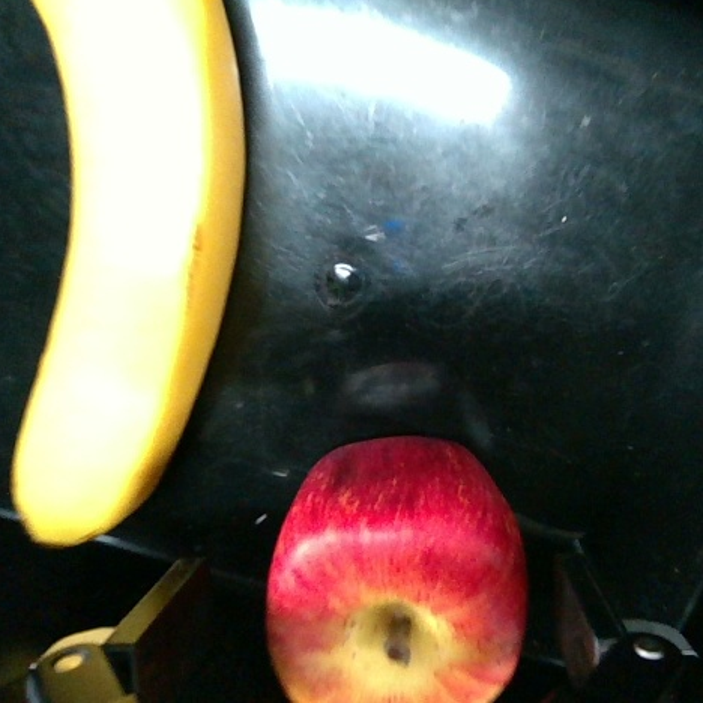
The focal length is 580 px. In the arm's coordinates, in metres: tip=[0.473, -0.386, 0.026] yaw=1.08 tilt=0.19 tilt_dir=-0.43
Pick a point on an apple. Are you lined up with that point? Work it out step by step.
Apple: at (398, 579)
Spot straight below the gripper: (385, 569)
Offset right in the image ≈ 0.005 m
Offset up in the image ≈ 0.023 m
Image right, in the arm's axes = (cos(yaw), sin(yaw)) = (cos(1.08), sin(1.08)) = (0.471, 0.882)
Image up, in the arm's axes = (-sin(yaw), cos(yaw)) = (-0.882, 0.471)
Move = offset right × image right + offset up × image up = 0.005 × (0.471, 0.882) + 0.023 × (-0.882, 0.471) = (-0.018, 0.015) m
Goal = tip + move = (0.473, -0.386) + (-0.018, 0.015) = (0.455, -0.371) m
Length of the move = √((-0.018)² + 0.015²) = 0.023 m
Lined up (within 0.02 m)? 0.023 ≥ 0.02, so no
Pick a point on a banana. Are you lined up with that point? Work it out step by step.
Banana: at (141, 48)
Spot straight below the gripper: (385, 569)
Offset right in the image ≈ -0.046 m
Offset up in the image ≈ 0.133 m
Image right, in the arm's axes = (cos(yaw), sin(yaw)) = (cos(1.08), sin(1.08)) = (0.471, 0.882)
Image up, in the arm's axes = (-sin(yaw), cos(yaw)) = (-0.882, 0.471)
Move = offset right × image right + offset up × image up = -0.046 × (0.471, 0.882) + 0.133 × (-0.882, 0.471) = (-0.139, 0.022) m
Goal = tip + move = (0.473, -0.386) + (-0.139, 0.022) = (0.334, -0.364) m
Length of the move = √((-0.139)² + 0.022²) = 0.141 m
Lined up (within 0.02 m)? 0.141 ≥ 0.02, so no
